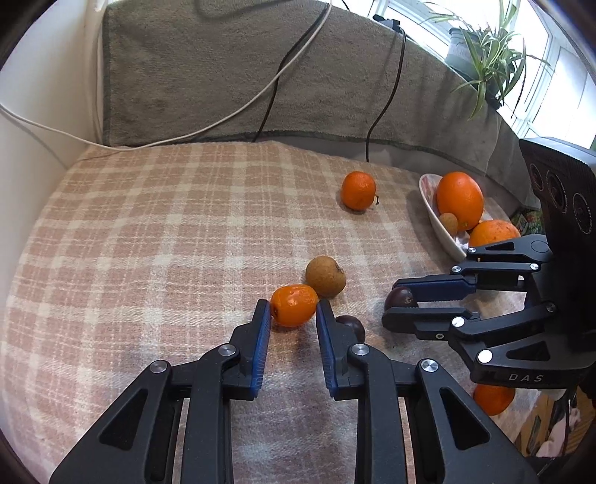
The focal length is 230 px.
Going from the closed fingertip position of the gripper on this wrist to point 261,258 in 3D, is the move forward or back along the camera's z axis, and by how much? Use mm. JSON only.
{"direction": "forward", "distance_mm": 25}

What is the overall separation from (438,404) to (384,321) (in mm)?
85

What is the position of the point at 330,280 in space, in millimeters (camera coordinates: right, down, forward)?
(23, 21, 140)

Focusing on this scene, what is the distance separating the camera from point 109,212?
0.143 meters

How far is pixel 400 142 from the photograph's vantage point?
30.4 cm

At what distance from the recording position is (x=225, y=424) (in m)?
0.048

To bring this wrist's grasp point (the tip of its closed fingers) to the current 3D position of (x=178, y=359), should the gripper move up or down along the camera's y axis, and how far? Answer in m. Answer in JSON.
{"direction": "down", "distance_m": 0.025}

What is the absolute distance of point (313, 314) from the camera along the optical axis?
0.129m

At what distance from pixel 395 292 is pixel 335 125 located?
0.231 metres

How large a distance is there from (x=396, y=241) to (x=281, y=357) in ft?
0.494

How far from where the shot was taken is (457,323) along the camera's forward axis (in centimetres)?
9.2

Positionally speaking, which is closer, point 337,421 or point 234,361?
point 234,361

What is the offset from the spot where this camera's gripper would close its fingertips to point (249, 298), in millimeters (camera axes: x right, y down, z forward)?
(-27, -4, 5)

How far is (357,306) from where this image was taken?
15.1cm

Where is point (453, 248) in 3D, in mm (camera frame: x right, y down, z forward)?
(154, 2, 182)

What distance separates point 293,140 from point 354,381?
0.917ft

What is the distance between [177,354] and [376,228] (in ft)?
0.632

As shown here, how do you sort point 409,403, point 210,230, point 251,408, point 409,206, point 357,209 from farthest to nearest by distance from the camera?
point 409,206, point 357,209, point 210,230, point 251,408, point 409,403

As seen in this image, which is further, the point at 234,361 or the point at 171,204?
the point at 171,204

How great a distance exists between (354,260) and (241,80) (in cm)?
22.6

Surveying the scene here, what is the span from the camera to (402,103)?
9.75 inches

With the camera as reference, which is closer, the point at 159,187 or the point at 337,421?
the point at 337,421

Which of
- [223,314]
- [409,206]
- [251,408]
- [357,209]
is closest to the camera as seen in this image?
[251,408]

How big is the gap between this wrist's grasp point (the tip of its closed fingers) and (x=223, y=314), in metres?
0.041

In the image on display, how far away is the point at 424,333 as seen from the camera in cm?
10.6

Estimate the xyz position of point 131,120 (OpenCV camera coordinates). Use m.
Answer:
(-0.198, -0.156, 0.195)

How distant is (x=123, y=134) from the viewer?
20.4 cm
